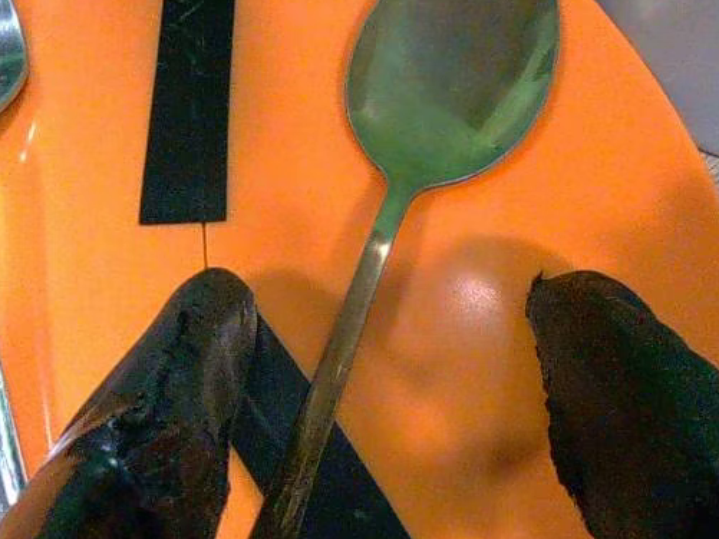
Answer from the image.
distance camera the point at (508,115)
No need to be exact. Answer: 114 mm
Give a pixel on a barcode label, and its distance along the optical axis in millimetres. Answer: no barcode label in view
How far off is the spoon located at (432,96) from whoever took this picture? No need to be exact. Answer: 115 mm
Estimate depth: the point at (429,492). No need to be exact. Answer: 102 mm
